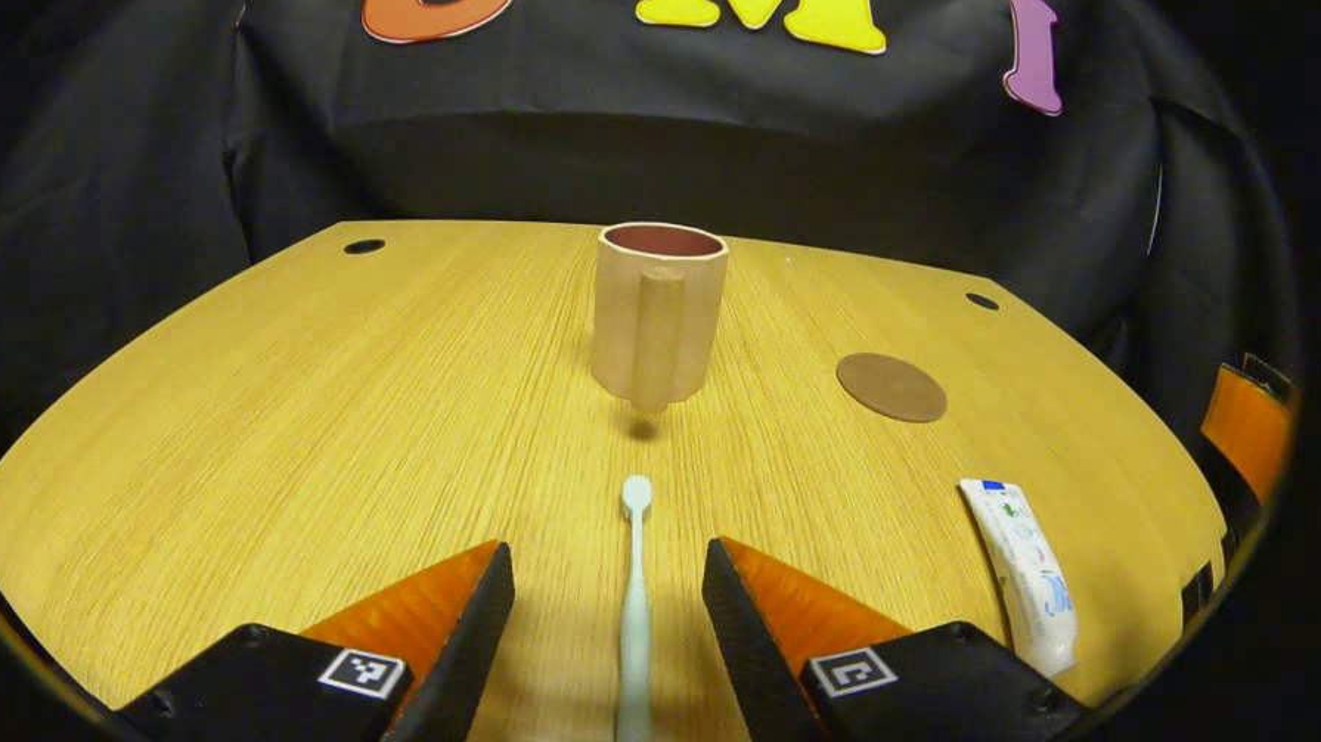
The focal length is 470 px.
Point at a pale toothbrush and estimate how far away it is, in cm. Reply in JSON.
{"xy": [635, 648], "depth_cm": 13.6}
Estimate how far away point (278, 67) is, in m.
0.43
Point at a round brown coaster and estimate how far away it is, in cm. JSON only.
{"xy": [890, 387], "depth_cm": 29.7}
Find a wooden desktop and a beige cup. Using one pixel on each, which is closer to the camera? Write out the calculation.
Wooden desktop: pixel (295, 412), depth ≈ 23.7 cm
Beige cup: pixel (657, 313), depth ≈ 20.4 cm
Compare the depths: 20.4 < 23.7
Closer to the camera: beige cup
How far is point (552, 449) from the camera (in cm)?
23.5
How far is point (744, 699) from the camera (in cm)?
8.8
